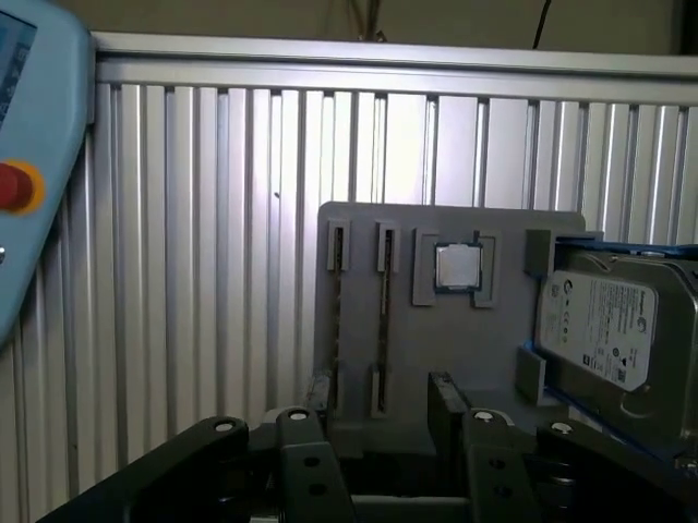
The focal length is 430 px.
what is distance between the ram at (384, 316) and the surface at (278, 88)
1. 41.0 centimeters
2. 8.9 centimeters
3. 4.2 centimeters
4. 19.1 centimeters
4
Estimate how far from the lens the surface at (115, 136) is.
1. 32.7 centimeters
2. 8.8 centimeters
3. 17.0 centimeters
1
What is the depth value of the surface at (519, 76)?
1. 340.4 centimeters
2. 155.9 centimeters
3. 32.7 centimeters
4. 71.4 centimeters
3
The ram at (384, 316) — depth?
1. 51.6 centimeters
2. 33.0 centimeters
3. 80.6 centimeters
2
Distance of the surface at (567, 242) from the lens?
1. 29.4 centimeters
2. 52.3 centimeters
1
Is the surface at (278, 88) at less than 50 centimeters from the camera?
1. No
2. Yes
2
